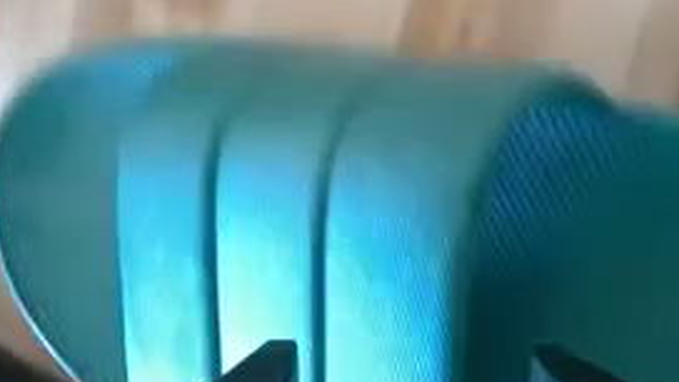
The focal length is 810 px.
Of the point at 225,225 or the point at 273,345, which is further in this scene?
the point at 225,225

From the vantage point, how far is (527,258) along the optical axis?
12.4cm

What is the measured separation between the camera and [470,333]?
121 mm

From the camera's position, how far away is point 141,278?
0.151m

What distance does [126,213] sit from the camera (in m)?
0.150

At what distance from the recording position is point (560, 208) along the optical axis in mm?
124

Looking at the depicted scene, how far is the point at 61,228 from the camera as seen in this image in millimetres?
183

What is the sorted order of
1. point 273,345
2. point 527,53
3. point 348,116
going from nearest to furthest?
point 273,345
point 348,116
point 527,53

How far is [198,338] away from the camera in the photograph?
145mm

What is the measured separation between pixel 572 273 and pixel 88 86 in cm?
10.9

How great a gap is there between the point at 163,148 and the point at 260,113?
2.0 cm

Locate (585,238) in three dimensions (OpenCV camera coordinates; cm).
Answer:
(3.9, 0.8, 12.7)

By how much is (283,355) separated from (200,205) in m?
0.047

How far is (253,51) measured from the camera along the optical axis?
15.3cm

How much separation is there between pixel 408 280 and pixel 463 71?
0.035m

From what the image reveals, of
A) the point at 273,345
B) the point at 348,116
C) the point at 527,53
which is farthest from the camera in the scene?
the point at 527,53

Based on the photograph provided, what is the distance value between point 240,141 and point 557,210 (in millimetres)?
53

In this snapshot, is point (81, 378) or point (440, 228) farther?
point (81, 378)

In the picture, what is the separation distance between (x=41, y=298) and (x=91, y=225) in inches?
0.94

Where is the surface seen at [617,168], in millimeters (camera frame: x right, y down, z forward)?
(44, -3, 127)

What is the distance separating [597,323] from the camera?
130mm

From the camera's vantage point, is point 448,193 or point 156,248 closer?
point 448,193

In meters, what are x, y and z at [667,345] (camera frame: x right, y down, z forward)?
(0.054, 0.026, 0.132)
